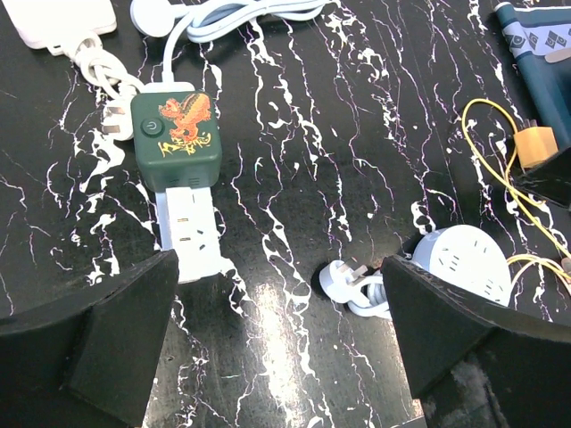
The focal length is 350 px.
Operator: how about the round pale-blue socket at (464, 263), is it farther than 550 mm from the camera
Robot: no
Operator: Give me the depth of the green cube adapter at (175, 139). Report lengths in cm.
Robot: approximately 23.4 cm
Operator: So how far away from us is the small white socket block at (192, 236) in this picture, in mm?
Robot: approximately 225 mm
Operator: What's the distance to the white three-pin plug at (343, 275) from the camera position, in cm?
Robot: approximately 30.9 cm
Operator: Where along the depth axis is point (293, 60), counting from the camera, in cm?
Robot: approximately 37.7 cm
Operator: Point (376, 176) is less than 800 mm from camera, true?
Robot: yes
